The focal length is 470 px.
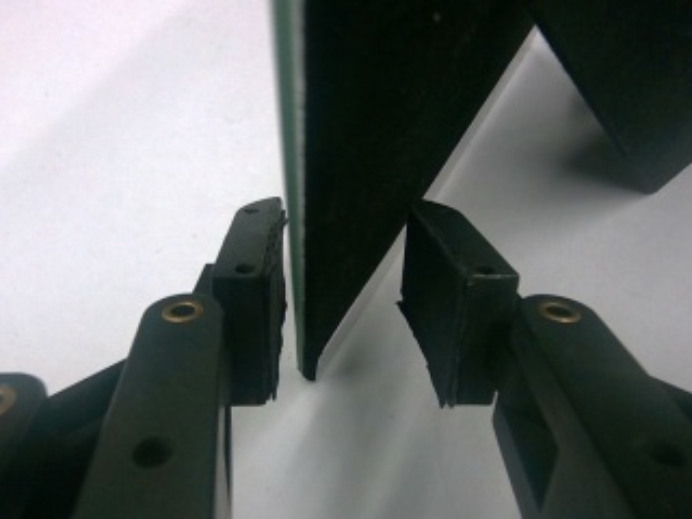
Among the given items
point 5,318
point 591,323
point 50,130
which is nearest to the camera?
point 591,323

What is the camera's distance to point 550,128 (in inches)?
6.63

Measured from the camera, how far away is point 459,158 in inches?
6.50

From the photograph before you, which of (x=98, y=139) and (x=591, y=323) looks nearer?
(x=591, y=323)

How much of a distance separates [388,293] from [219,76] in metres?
0.13

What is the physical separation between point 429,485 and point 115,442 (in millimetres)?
85

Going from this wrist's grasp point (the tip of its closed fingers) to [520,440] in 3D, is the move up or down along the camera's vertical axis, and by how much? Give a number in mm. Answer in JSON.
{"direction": "down", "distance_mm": 32}

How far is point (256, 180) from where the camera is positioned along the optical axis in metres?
0.17

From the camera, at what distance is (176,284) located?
0.15 metres

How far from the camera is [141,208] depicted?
16.8 centimetres

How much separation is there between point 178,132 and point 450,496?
16.0 cm

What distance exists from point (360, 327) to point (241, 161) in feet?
0.27

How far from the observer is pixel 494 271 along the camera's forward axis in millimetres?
80

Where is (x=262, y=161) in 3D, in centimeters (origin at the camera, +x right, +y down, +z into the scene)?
(-3.1, -3.7, 17.4)

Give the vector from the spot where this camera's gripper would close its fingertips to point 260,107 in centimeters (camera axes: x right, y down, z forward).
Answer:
(-3.3, -5.8, 8.2)

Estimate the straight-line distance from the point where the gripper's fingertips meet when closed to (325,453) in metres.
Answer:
0.06

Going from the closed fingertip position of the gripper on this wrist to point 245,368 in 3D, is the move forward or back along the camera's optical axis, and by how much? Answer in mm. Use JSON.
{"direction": "back", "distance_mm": 28}

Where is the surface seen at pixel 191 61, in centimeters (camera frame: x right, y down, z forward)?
(-7.1, -9.1, 21.1)

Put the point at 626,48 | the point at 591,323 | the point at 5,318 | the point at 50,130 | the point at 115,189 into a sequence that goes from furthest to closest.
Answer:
the point at 50,130 > the point at 115,189 > the point at 5,318 > the point at 626,48 > the point at 591,323

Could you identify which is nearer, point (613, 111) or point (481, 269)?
point (481, 269)

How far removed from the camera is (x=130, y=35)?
228 mm

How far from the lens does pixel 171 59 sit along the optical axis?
214 mm

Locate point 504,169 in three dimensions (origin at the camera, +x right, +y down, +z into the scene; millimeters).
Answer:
(53, -30, 161)

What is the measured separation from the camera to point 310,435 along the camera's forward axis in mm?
121

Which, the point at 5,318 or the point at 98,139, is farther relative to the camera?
the point at 98,139

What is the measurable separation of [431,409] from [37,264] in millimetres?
141

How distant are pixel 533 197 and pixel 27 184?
19.0cm
